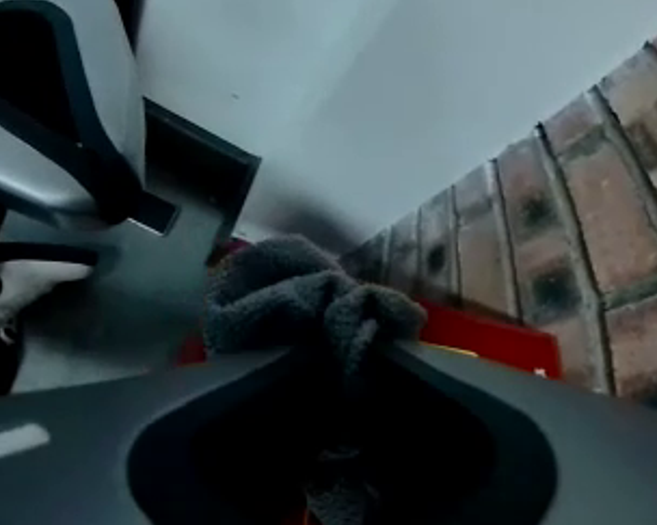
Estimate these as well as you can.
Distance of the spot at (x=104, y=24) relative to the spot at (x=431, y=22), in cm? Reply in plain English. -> The distance of the spot at (x=431, y=22) from the spot at (x=104, y=24) is about 23.0 centimeters.
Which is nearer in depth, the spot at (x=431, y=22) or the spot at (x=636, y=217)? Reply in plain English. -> Between the spot at (x=431, y=22) and the spot at (x=636, y=217), the one closer to the camera is the spot at (x=636, y=217).
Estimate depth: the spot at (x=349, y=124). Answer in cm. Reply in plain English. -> In this image, the depth of the spot at (x=349, y=124) is roughly 31.4 centimeters.
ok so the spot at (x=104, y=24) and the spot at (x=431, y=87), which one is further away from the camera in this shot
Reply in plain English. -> Out of the spot at (x=104, y=24) and the spot at (x=431, y=87), the one further from the camera is the spot at (x=431, y=87).
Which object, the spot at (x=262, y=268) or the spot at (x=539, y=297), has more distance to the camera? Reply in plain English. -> Of the two, the spot at (x=262, y=268) and the spot at (x=539, y=297), the farther is the spot at (x=539, y=297).
